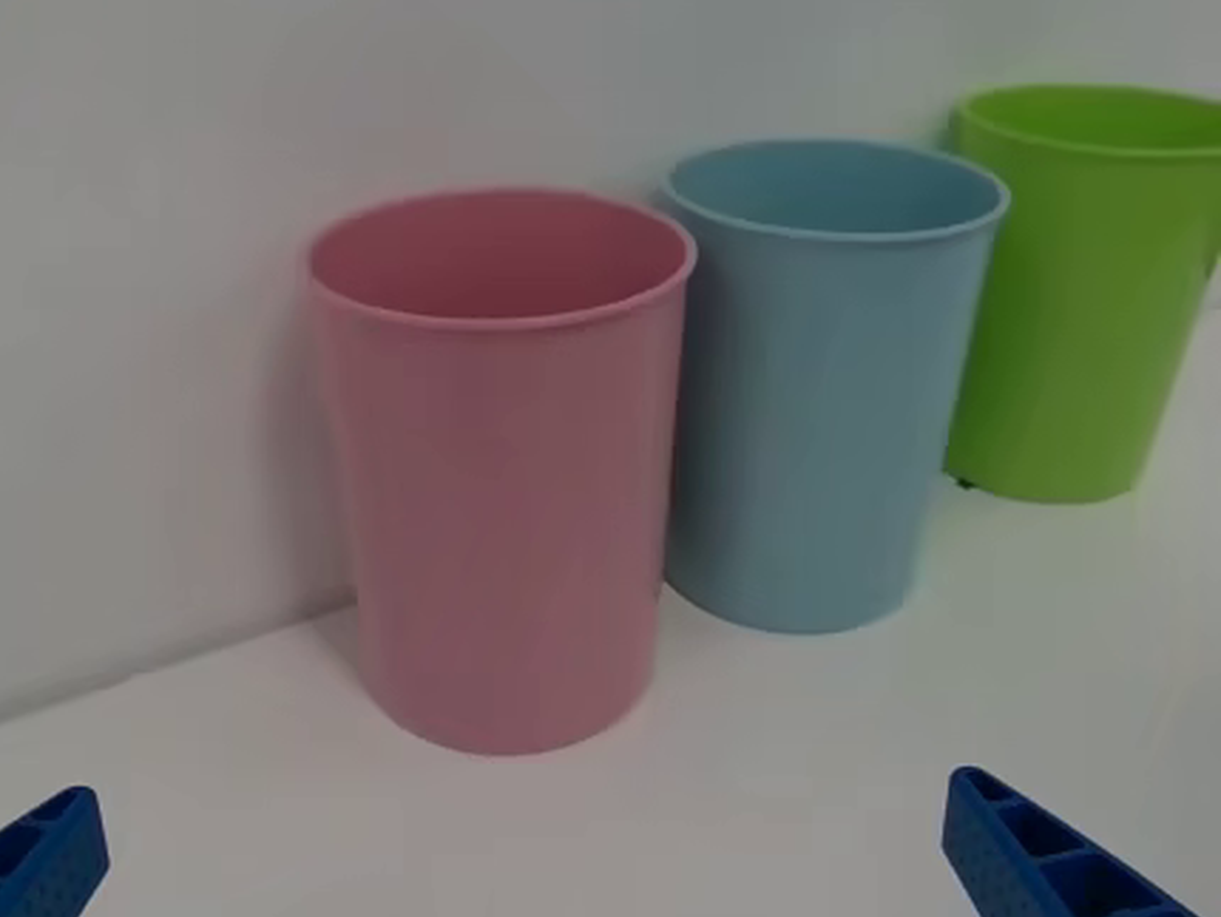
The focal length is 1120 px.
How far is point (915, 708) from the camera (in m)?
0.55
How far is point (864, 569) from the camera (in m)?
0.58
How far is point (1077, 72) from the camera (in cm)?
73.0
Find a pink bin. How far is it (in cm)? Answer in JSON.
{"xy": [504, 481], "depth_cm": 44.6}
